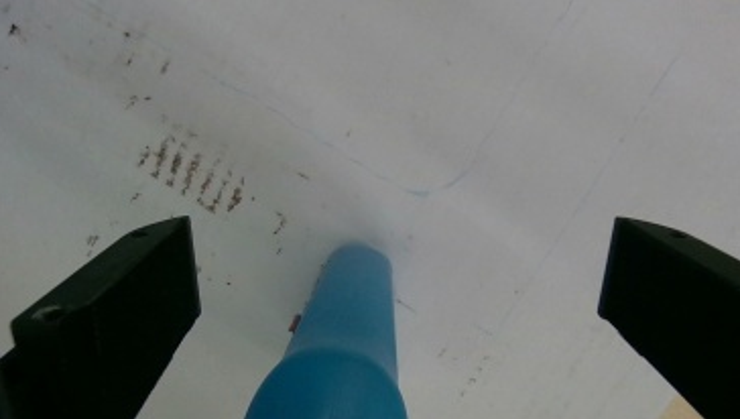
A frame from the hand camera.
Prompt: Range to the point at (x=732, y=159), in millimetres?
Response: approximately 272 mm

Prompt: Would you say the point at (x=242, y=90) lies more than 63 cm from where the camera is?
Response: no

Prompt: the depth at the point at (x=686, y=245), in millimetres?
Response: approximately 82 mm

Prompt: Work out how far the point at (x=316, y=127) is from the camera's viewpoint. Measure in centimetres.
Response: approximately 27.9 cm

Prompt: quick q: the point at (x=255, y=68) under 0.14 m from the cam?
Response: no

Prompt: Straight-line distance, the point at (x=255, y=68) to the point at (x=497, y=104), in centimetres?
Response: approximately 15.2 cm

